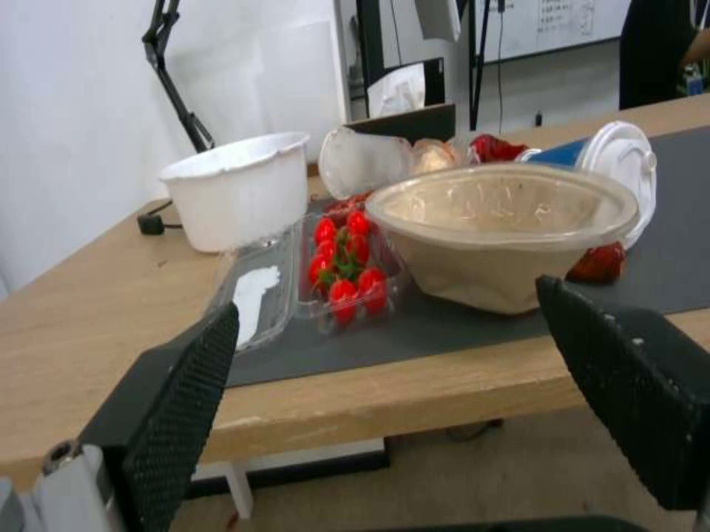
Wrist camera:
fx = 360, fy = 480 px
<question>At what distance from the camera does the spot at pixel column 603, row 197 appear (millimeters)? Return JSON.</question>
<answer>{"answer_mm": 255}</answer>
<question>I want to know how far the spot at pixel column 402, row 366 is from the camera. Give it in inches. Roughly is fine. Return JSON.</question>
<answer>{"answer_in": 10}</answer>
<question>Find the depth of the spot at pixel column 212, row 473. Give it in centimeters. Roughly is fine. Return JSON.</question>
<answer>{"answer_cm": 111}</answer>
